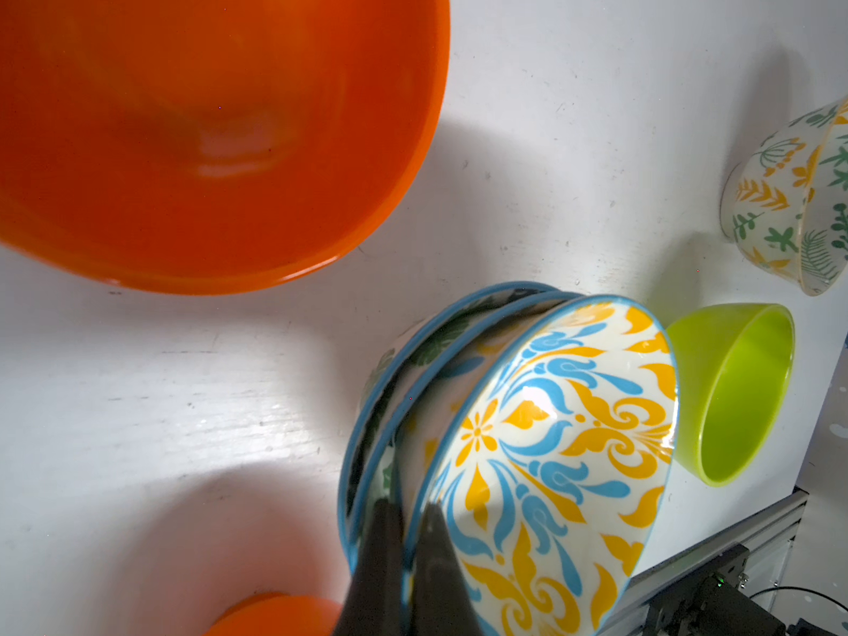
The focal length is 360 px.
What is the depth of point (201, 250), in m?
0.082
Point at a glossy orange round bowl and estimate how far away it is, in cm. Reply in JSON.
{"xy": [182, 145], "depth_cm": 10.5}
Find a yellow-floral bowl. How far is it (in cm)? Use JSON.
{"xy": [550, 462], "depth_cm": 15.6}
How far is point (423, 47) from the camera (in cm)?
8.8
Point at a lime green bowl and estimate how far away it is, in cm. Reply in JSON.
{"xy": [732, 342], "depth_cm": 19.6}
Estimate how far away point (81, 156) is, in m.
0.085
